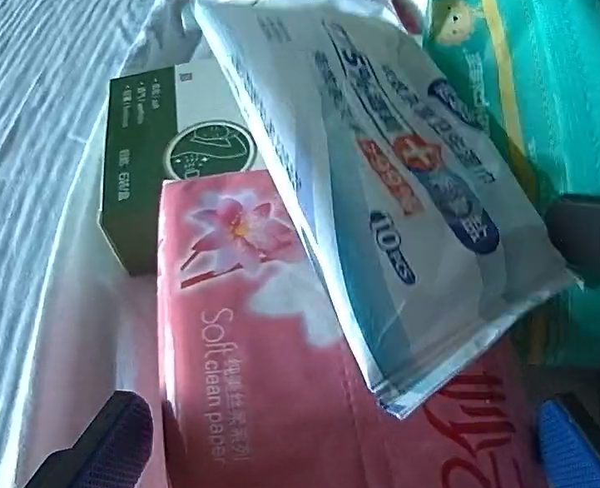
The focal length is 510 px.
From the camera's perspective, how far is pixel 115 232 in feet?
0.53

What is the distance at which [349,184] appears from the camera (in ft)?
0.36

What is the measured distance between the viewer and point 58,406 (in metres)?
0.15

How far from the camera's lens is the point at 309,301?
0.388 ft

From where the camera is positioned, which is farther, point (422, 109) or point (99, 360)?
point (99, 360)

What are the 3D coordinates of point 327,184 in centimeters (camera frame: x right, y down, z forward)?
(0.6, -1.3, 10.8)

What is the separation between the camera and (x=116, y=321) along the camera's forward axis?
17.3 cm

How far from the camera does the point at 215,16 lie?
123 mm

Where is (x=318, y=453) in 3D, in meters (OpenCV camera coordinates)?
(0.003, 0.043, 0.100)

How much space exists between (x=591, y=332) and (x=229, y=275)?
104mm

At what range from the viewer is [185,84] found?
18.8 cm

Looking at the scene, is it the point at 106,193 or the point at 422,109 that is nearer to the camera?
the point at 422,109

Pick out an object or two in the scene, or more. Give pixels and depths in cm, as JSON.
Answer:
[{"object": "teal-green bag", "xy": [555, 59], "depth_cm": 12.4}, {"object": "white-blue wet wipes pack", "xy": [389, 176], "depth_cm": 11.4}, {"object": "pink tissue pack", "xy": [339, 434], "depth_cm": 10.2}, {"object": "green box", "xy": [172, 159], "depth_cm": 16.7}]

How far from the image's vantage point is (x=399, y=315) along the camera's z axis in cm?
10.0

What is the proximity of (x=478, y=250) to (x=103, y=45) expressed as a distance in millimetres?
255

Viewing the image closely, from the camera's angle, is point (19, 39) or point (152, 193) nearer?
point (152, 193)

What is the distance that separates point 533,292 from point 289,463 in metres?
0.07

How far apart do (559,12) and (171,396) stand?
145 mm
